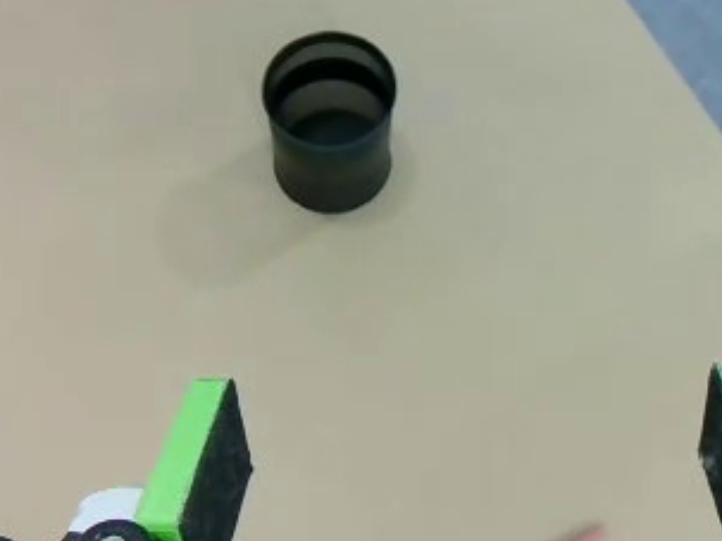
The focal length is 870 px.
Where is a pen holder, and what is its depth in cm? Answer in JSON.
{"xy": [330, 84], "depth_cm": 57.0}
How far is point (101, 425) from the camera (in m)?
0.50
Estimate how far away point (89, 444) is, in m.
0.49
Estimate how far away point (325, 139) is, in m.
0.60
